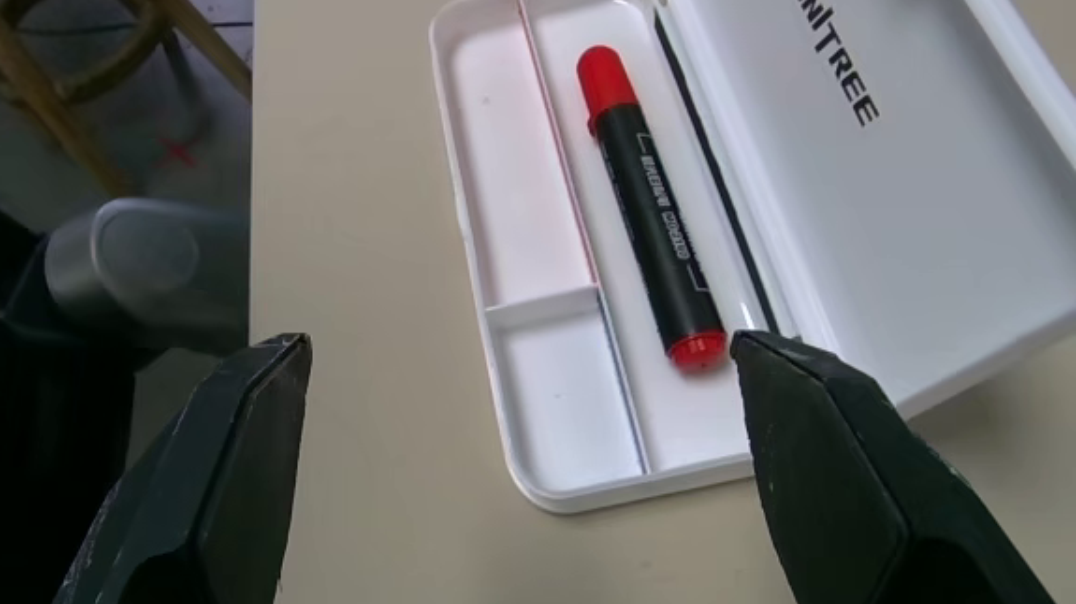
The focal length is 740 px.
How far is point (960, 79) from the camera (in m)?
0.157
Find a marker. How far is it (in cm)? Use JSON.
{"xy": [678, 290], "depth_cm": 21.9}
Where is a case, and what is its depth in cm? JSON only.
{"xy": [861, 120], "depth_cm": 18.7}
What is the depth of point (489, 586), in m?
0.206
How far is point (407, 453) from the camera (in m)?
0.227
